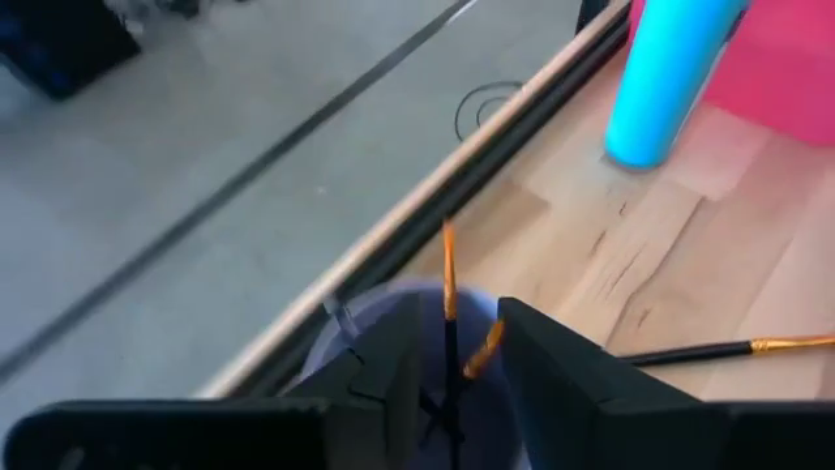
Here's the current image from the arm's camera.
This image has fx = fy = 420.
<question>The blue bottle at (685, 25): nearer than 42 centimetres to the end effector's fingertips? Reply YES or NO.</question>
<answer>YES</answer>
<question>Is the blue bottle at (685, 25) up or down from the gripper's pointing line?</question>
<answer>up</answer>
